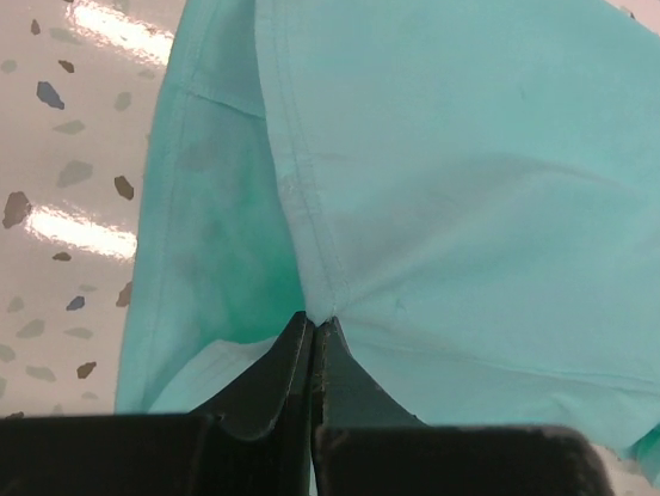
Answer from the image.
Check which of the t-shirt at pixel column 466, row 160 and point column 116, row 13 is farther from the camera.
The t-shirt at pixel column 466, row 160
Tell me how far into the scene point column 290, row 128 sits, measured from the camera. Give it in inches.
About 10.3in
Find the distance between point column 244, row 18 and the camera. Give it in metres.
About 0.251m
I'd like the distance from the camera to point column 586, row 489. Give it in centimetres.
About 3.0cm
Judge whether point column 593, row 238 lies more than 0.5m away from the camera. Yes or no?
No
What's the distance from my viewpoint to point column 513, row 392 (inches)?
About 13.1in
